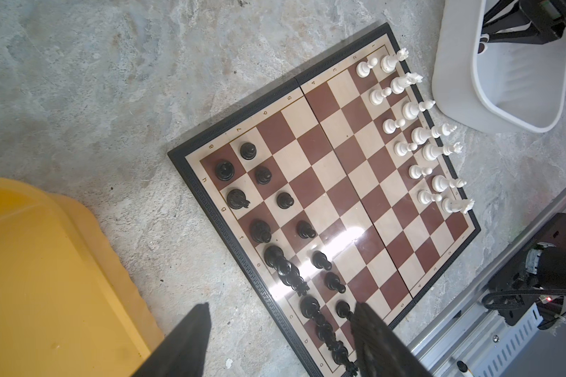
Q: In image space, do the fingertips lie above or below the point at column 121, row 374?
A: above
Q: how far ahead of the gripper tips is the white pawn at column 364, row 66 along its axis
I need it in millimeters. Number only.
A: 229
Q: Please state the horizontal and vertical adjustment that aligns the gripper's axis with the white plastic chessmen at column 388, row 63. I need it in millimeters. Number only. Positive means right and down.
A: (128, -79)
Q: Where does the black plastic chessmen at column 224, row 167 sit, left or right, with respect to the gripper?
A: left
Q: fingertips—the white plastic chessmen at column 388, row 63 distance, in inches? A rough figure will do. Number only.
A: 11
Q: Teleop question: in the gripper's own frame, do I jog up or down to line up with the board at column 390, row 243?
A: down
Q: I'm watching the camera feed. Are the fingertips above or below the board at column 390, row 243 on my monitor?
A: below
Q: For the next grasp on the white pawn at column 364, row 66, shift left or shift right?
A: right
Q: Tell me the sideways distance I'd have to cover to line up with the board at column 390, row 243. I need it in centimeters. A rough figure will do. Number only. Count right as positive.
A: 13
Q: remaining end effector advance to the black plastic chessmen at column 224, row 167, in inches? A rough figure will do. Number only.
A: 6
